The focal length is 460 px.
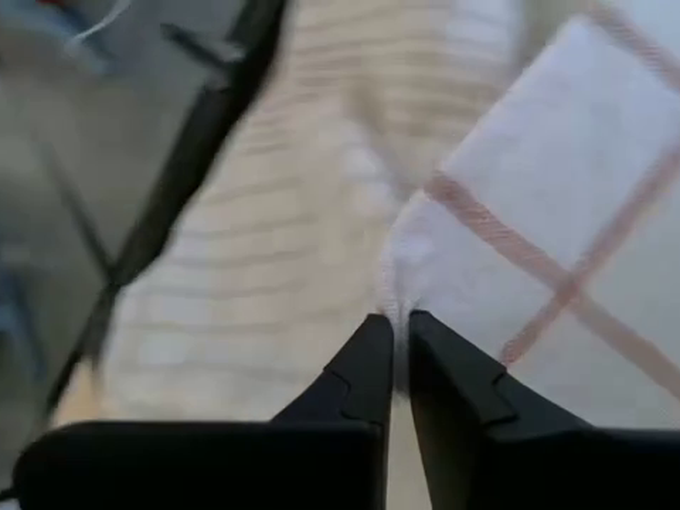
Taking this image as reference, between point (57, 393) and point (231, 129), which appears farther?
point (57, 393)

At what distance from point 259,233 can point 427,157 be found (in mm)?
112

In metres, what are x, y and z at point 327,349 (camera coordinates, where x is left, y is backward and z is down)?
(0.004, -0.161, 0.033)

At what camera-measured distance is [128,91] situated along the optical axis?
72.15 inches

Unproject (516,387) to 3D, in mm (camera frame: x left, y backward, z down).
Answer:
(-27, -69, 20)

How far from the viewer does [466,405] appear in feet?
0.208

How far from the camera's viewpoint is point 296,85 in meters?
0.216

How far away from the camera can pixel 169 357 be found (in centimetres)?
25.0

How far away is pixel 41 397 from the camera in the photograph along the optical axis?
208.2 centimetres

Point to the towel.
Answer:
(401, 289)

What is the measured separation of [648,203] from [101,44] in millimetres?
2356

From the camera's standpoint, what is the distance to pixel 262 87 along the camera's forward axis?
28.0cm

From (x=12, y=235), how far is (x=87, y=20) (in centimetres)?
117.0

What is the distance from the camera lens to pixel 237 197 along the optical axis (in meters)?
0.263

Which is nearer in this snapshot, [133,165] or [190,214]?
[190,214]

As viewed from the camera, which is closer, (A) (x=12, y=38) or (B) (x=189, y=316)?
(B) (x=189, y=316)

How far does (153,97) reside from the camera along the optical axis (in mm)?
1726

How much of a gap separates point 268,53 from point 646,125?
8.25 inches
